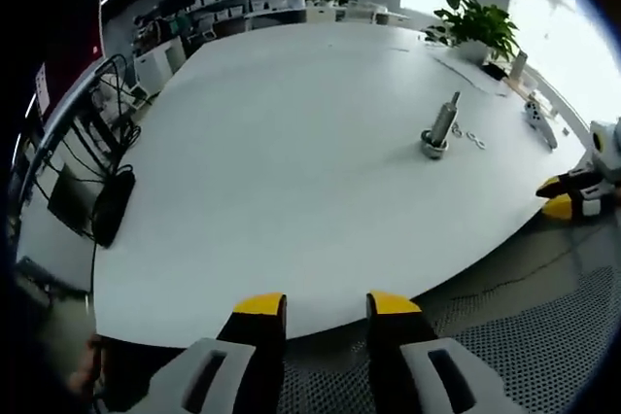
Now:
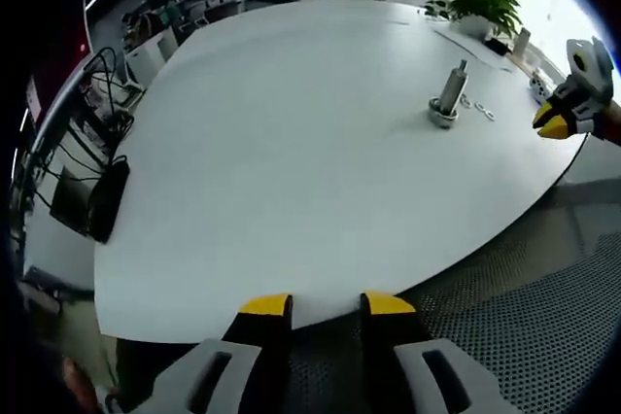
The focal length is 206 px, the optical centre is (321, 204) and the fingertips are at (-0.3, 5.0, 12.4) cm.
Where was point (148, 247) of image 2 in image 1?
[150, 254]
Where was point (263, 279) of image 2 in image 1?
[262, 287]
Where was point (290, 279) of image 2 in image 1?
[287, 285]
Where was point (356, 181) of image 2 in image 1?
[350, 207]
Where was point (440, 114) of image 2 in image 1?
[431, 146]
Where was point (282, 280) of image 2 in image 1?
[279, 286]
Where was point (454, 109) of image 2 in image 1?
[444, 140]
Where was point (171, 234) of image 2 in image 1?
[174, 244]
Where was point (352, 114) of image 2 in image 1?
[348, 143]
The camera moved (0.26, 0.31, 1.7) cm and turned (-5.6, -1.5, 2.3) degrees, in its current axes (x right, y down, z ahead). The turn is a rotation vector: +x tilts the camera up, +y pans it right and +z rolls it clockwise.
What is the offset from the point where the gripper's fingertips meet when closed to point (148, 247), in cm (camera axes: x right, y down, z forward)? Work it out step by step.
In image 1: (150, 254)
Lens distortion: too large to triangulate
Depth by eye ≈ 14.2 cm
Right of the camera ≈ -16.7 cm
Down from the camera ≈ 4.1 cm
From the fingertips = (right, down, depth) − fingertips = (-16.7, 4.1, 14.2) − (-0.3, 5.0, 12.4) = (-16.4, -0.9, 1.8) cm
If I closed now, would that point be between the fingertips? no
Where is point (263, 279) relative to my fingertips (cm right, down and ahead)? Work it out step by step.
In image 1: (262, 287)
Lens distortion: too large to triangulate
Depth by eye ≈ 13.2 cm
Right of the camera ≈ -4.0 cm
Down from the camera ≈ 5.2 cm
From the fingertips = (right, down, depth) − fingertips = (-4.0, 5.2, 13.2) − (-0.3, 5.0, 12.4) = (-3.7, 0.2, 0.8) cm
If I closed now, would that point be between the fingertips? maybe
